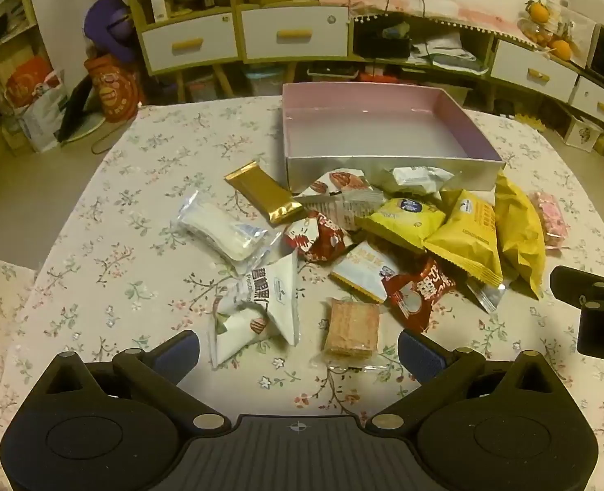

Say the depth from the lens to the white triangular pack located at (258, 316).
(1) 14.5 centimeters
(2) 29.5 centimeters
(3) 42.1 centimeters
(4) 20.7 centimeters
(4) 20.7 centimeters
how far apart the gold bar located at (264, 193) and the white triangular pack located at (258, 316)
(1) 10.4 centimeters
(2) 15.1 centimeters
(2) 15.1 centimeters
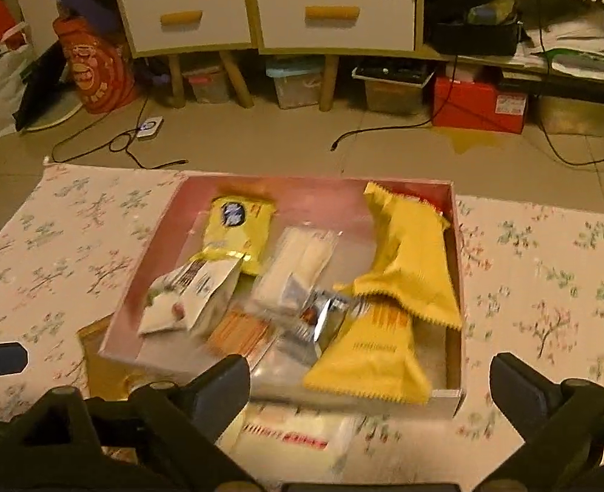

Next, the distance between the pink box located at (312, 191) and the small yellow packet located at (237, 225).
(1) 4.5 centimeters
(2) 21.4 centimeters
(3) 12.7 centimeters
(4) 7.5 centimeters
(4) 7.5 centimeters
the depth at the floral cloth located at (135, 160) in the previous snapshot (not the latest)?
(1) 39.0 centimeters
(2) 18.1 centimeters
(1) 39.0 centimeters
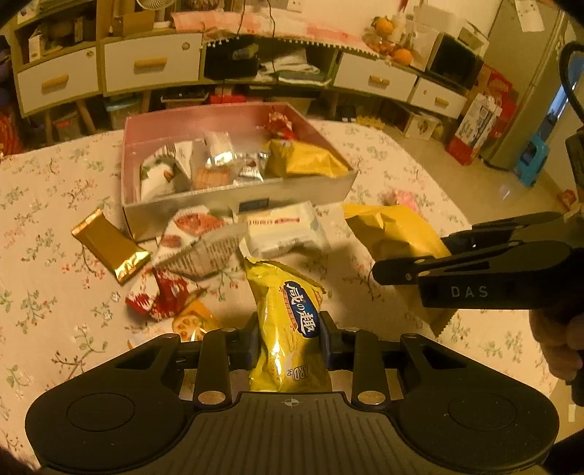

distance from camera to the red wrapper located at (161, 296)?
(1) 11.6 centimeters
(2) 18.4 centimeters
(2) 18.4 centimeters
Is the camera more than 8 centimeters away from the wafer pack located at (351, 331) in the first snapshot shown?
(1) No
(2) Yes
(2) Yes
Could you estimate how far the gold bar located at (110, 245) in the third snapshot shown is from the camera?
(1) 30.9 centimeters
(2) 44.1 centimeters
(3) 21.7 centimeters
(3) 21.7 centimeters
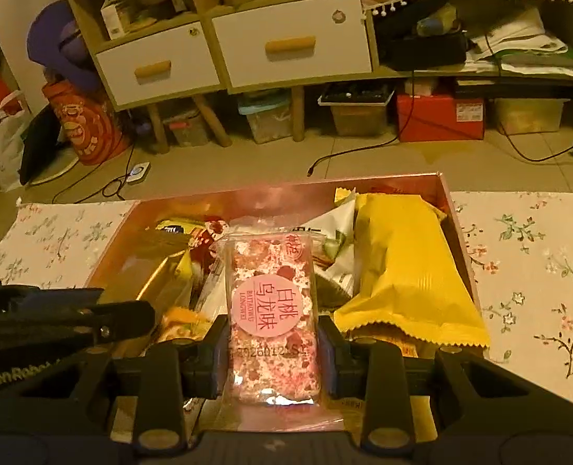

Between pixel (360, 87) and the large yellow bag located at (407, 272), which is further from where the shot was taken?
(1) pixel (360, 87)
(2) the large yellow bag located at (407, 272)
(1) pixel (360, 87)
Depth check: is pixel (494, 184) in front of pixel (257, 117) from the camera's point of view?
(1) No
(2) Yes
(2) Yes
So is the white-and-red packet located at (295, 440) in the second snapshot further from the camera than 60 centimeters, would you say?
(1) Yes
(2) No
(2) No
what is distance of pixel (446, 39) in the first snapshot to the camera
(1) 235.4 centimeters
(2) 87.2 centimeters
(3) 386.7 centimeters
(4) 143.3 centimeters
(2) 87.2 centimeters
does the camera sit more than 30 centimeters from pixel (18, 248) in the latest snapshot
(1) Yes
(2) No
(1) Yes
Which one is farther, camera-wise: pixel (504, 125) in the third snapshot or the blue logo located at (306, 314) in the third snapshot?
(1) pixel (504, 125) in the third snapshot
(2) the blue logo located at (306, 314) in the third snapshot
(1) pixel (504, 125) in the third snapshot
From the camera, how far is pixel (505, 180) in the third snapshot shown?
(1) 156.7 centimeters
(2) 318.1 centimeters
(1) 156.7 centimeters
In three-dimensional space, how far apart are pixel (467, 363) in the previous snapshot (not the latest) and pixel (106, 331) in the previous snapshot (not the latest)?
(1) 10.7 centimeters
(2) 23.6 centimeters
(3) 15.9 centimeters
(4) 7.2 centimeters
(2) 23.6 centimeters
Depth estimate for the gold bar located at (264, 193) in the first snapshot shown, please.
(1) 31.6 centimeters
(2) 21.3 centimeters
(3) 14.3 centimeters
(1) 31.6 centimeters
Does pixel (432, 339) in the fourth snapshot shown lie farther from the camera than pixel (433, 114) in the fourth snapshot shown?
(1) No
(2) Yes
(1) No
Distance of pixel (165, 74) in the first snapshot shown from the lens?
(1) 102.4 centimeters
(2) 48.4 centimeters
(1) 102.4 centimeters
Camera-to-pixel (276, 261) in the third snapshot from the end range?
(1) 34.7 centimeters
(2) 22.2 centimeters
(1) 34.7 centimeters
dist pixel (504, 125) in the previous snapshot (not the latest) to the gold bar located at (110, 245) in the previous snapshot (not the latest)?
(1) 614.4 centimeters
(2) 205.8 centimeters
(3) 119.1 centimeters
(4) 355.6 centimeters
(2) 205.8 centimeters
